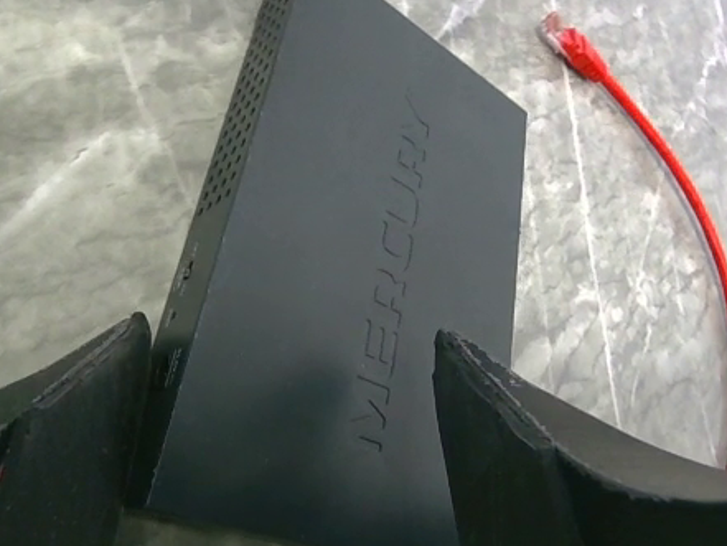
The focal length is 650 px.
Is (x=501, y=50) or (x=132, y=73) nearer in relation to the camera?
(x=132, y=73)

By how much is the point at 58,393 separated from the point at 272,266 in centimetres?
6.2

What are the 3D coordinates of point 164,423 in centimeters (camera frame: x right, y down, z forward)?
(-4.0, 3.0, 12.7)

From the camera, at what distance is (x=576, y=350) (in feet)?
0.865

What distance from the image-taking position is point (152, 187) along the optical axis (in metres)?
0.163

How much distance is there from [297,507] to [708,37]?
0.458 m

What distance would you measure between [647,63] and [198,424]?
1.154 ft

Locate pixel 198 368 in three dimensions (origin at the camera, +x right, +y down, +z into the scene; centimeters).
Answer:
(-3.4, 2.0, 13.2)

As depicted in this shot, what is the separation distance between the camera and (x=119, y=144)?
160mm

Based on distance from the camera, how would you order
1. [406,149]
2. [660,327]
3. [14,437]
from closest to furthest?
1. [14,437]
2. [406,149]
3. [660,327]

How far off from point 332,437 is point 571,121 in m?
0.218

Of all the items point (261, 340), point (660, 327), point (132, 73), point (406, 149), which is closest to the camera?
point (261, 340)

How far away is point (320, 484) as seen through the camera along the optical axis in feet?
0.472

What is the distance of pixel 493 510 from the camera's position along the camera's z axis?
0.104 metres

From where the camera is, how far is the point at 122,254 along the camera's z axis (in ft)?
0.505

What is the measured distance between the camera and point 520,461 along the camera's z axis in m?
0.091

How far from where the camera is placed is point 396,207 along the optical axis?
0.591 feet

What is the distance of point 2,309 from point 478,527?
0.348 ft

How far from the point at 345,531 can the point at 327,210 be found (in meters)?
0.076

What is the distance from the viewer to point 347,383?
156mm

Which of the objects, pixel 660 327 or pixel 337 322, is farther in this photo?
pixel 660 327

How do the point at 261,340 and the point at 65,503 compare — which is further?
the point at 261,340

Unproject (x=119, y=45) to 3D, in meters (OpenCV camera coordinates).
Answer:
(-0.065, -0.061, 0.167)
